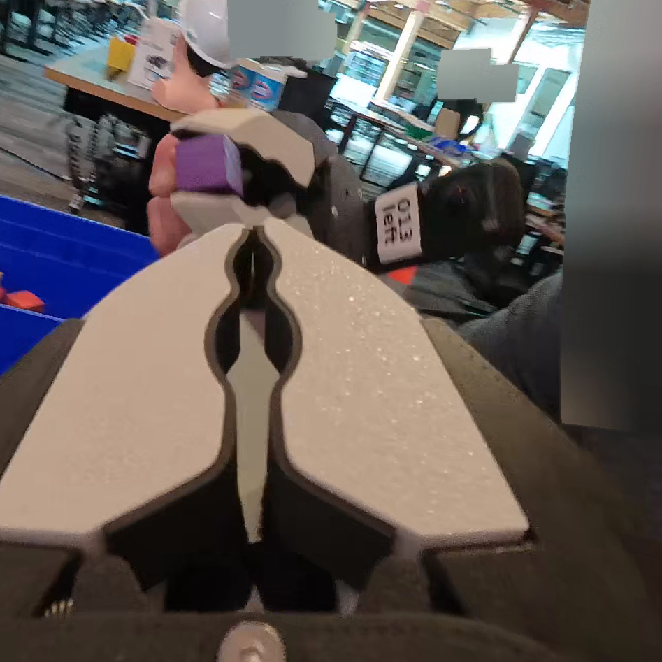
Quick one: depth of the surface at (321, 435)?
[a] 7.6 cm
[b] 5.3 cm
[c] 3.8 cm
[a] 7.6 cm

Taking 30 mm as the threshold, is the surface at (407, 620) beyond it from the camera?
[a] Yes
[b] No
[a] Yes

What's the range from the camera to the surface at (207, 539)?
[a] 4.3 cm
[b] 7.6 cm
[b] 7.6 cm

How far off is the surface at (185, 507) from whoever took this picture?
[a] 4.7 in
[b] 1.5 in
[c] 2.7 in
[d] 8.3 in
[c] 2.7 in

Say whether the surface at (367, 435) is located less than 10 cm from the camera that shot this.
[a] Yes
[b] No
[a] Yes

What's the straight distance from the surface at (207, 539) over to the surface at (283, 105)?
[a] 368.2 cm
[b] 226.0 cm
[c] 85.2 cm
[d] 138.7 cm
[b] 226.0 cm

